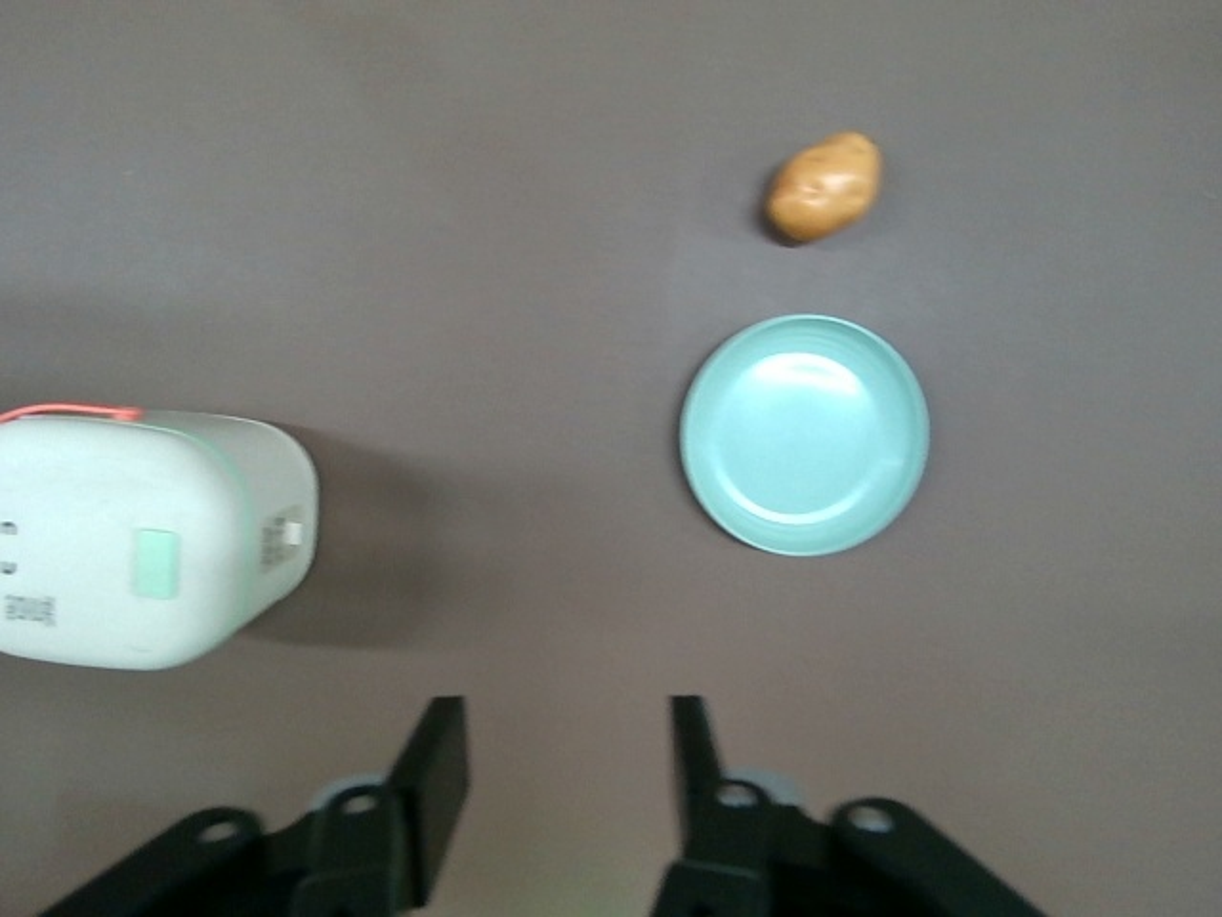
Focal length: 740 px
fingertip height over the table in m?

Approximately 0.477 m

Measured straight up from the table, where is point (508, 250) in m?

Approximately 0.000 m

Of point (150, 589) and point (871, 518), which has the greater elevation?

Point (150, 589)

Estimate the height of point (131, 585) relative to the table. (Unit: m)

Approximately 0.179 m

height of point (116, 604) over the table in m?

Approximately 0.179 m

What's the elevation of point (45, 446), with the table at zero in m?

Approximately 0.178 m

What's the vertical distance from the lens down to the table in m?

Approximately 0.625 m

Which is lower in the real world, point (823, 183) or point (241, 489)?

Point (823, 183)

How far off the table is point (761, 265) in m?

Approximately 0.000 m

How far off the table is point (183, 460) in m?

Approximately 0.170 m

